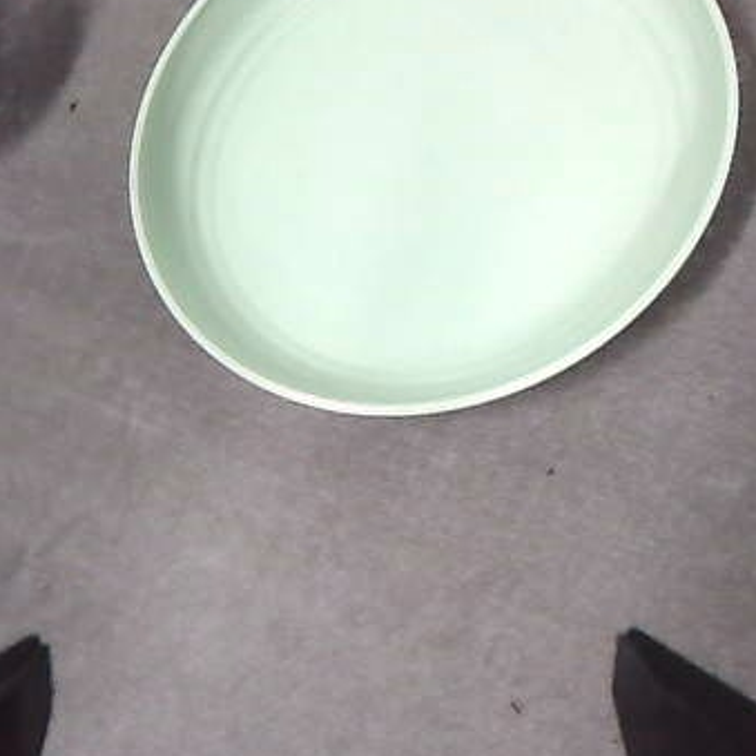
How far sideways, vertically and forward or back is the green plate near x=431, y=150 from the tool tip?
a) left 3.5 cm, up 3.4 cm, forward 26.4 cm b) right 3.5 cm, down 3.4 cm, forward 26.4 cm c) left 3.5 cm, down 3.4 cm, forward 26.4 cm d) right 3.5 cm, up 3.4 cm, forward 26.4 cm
d
